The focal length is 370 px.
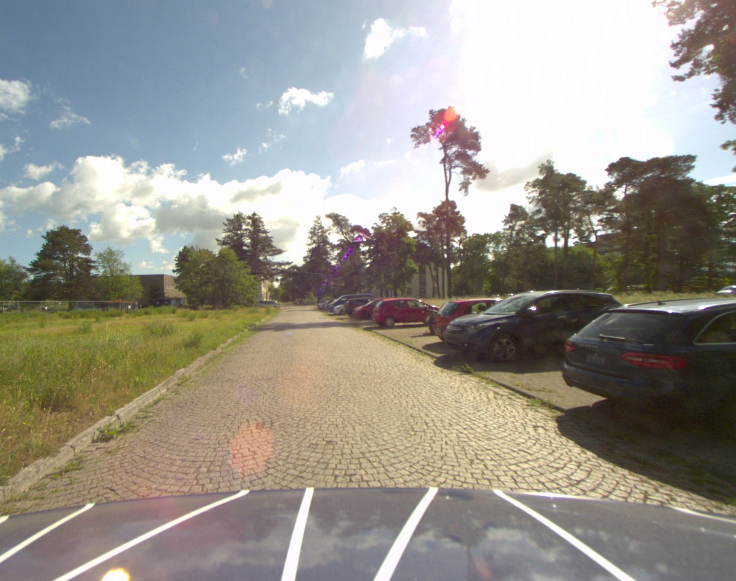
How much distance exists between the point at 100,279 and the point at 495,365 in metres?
86.8

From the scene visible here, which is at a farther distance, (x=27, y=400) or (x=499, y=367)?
(x=499, y=367)

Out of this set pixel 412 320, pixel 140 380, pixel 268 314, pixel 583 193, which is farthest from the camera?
pixel 583 193

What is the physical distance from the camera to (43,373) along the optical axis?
569 cm

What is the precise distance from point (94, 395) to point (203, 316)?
2804cm

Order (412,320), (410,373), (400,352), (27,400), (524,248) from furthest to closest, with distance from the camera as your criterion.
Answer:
(524,248)
(412,320)
(400,352)
(410,373)
(27,400)

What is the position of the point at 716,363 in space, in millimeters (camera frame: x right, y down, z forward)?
(3457, 756, 4307)

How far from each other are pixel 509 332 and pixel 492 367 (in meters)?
0.90

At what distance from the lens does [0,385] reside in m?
4.94

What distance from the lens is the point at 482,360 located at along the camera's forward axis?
9.69 m

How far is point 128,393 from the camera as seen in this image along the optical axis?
18.3 feet

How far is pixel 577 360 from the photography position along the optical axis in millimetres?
5259

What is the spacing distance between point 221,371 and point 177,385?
1.44 metres

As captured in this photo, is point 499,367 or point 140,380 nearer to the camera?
point 140,380

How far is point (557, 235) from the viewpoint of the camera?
58.4 meters

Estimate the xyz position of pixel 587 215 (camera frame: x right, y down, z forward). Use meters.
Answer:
(32.14, -11.06, 61.76)

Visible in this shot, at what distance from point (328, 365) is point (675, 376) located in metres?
6.08

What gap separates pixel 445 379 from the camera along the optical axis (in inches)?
306

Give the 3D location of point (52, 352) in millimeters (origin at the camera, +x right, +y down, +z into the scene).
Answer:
(-7042, 1372, 7104)

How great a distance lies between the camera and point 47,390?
482 centimetres

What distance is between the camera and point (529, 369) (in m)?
8.64

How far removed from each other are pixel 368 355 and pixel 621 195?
208ft
